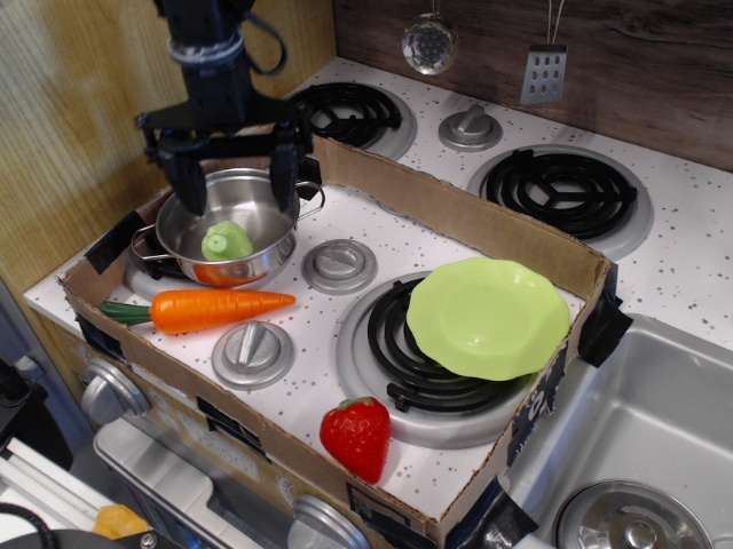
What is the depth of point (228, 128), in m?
0.392
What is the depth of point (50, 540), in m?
0.271
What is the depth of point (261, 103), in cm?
40.6
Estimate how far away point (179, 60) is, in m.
0.358
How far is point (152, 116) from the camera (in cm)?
40.2
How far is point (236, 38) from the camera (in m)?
0.368
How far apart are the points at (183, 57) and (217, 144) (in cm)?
6.4
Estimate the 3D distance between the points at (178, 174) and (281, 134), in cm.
6.6
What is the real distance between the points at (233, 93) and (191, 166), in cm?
6.5
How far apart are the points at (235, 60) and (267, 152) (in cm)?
5.7
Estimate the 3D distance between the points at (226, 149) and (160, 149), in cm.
3.7
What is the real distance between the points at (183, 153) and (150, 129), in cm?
2.3
